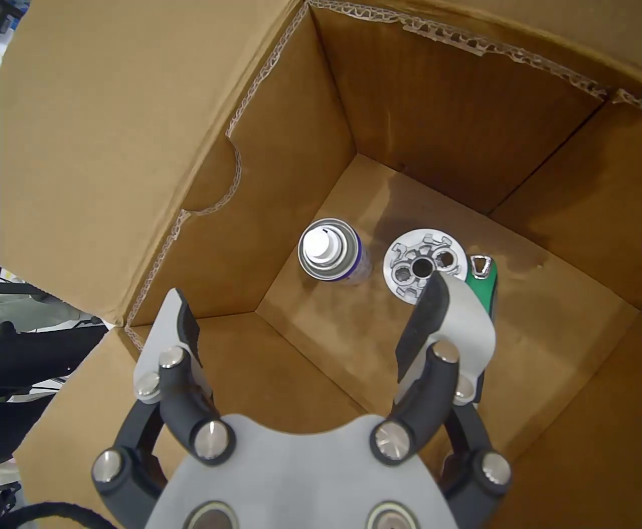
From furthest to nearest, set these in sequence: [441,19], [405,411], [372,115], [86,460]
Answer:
[372,115], [86,460], [441,19], [405,411]

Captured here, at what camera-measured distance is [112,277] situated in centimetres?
14.3

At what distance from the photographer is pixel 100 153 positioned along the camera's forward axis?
12.1cm

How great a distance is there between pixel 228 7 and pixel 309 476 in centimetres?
19.6

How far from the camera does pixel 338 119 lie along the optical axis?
0.658 ft

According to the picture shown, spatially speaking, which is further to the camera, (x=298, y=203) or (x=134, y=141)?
(x=298, y=203)

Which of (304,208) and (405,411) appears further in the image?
(304,208)

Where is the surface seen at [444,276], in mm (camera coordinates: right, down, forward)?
(51, 5, 92)

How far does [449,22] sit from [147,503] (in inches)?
7.53

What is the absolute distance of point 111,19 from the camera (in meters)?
0.103

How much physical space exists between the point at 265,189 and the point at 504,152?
15.6cm

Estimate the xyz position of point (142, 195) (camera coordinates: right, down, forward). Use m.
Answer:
(-0.095, -0.039, 0.133)

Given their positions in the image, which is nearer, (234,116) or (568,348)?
(234,116)

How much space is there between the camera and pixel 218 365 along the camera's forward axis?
0.177 m

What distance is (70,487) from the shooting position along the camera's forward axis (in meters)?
0.118

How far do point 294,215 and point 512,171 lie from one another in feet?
0.564

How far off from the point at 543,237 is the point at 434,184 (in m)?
0.096

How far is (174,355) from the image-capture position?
78mm

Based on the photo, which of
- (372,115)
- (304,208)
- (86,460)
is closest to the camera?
(86,460)

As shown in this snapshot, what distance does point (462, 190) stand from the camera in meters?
0.197

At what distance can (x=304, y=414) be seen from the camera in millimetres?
188

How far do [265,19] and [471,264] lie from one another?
0.727 ft

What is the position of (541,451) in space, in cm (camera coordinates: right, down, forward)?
(18.7, 15.0, 17.8)
